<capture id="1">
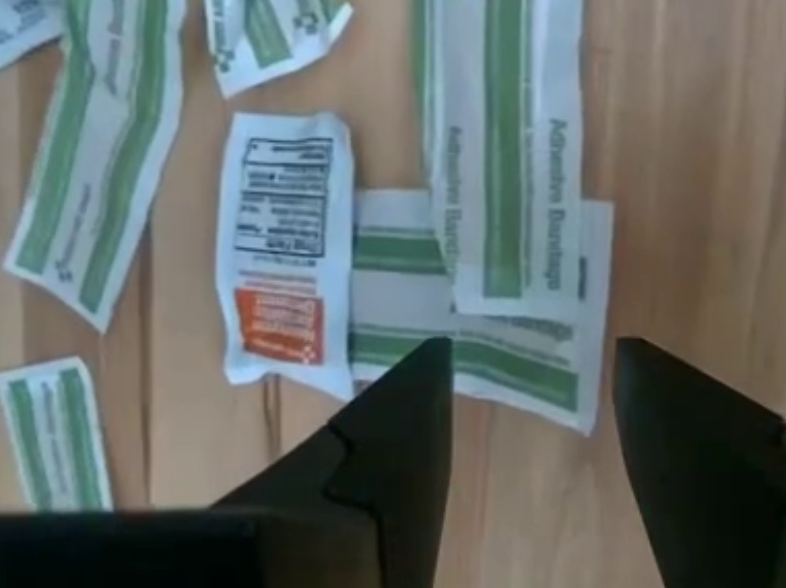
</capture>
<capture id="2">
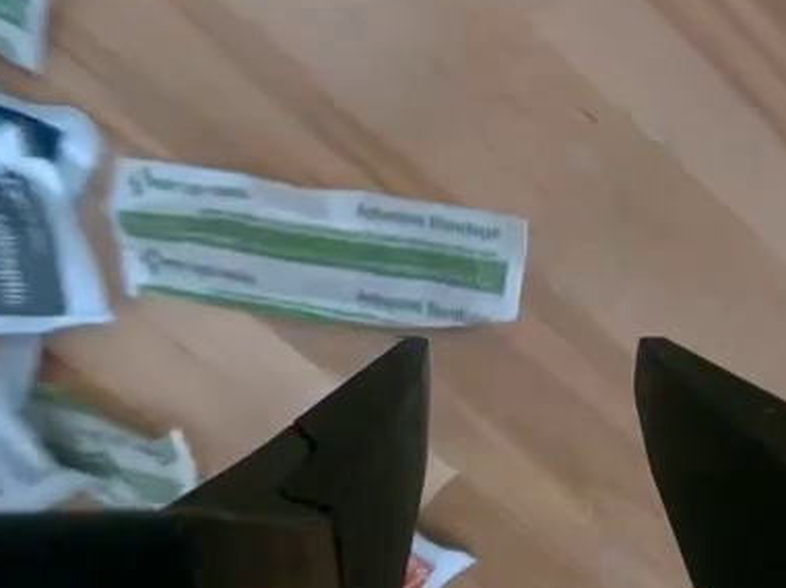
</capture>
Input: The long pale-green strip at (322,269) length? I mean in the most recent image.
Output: 3.6 in
